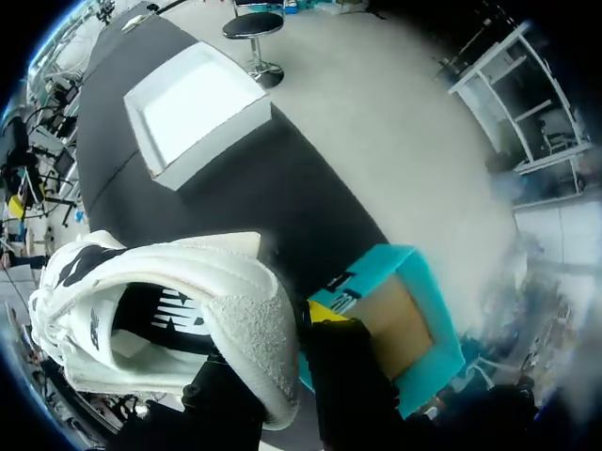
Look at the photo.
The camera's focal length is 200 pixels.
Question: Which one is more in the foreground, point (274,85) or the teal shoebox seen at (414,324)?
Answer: teal shoebox seen at (414,324)

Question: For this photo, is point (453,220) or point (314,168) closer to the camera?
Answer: point (314,168)

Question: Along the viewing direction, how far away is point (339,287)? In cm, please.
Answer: 34.9

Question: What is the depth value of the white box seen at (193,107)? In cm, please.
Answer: 42.7

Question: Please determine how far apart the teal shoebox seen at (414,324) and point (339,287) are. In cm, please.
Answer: 28.4

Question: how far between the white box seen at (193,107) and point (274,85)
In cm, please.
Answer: 113.1

